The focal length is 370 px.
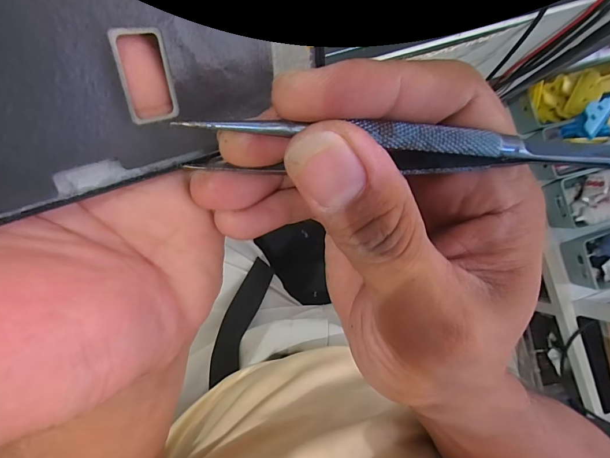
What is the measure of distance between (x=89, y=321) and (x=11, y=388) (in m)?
0.017

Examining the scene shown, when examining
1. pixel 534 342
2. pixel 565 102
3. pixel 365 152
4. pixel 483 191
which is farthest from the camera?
pixel 534 342

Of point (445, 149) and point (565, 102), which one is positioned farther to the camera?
point (565, 102)

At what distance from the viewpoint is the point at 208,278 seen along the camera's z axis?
11.4 cm

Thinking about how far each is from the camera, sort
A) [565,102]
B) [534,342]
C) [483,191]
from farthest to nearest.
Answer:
[534,342], [565,102], [483,191]

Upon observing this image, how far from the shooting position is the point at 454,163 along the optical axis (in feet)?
0.322

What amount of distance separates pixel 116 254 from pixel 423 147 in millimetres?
81

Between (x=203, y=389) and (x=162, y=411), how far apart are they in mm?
220

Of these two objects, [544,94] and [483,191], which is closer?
[483,191]

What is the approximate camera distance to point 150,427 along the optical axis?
16.0 cm

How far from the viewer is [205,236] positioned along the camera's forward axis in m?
0.109

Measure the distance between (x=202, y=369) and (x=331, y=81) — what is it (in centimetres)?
35.3

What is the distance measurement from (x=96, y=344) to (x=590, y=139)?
82.4 centimetres

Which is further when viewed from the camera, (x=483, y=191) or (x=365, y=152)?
(x=483, y=191)

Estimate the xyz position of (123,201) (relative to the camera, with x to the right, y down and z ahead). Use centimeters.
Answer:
(-4.6, -0.7, 9.2)

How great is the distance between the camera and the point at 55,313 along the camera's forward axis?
7.1cm

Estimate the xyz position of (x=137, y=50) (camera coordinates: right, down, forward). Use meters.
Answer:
(-0.039, -0.042, 0.084)

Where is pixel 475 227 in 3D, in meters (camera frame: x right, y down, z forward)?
(0.050, 0.000, 0.108)

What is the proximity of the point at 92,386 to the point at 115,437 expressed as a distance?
0.087m

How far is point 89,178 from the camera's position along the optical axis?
0.083 metres

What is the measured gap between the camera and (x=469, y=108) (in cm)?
9.3

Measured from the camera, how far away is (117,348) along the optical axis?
8.4cm

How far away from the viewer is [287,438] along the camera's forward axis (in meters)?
0.244
